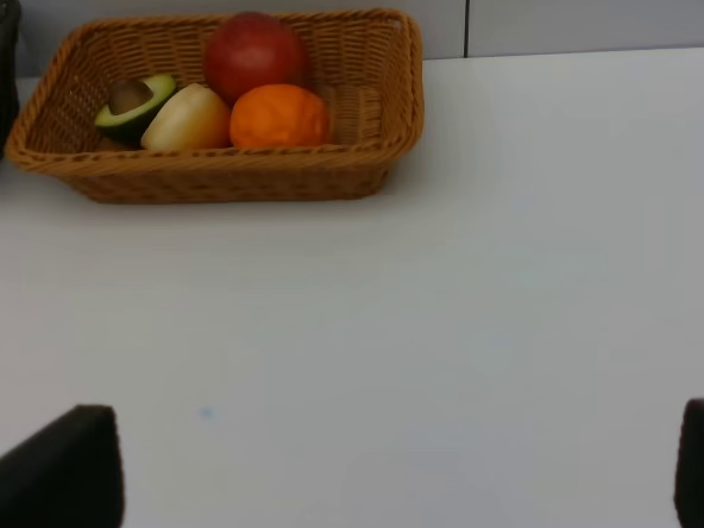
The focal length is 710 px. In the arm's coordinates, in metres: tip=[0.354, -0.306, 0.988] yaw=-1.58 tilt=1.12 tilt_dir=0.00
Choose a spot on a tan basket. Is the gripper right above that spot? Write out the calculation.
Tan basket: at (215, 169)
Spot straight below the gripper: below the image
Gap right in the image ≈ -0.115 m
Gap up in the image ≈ 0.300 m
Image right, in the arm's axes = (cos(yaw), sin(yaw)) = (cos(-1.58), sin(-1.58)) = (-0.009, -1.000)
Image up, in the arm's axes = (-sin(yaw), cos(yaw)) = (1.000, -0.009)
Move = gap right × image right + gap up × image up = -0.115 × (-0.009, -1.000) + 0.300 × (1.000, -0.009) = (0.301, 0.112) m
Goal = tip + move = (0.354, -0.306) + (0.301, 0.112) = (0.655, -0.194) m
Length of the move = √(0.301² + 0.112²) = 0.321 m
Lined up (within 0.02 m)? 0.321 ≥ 0.02, so no
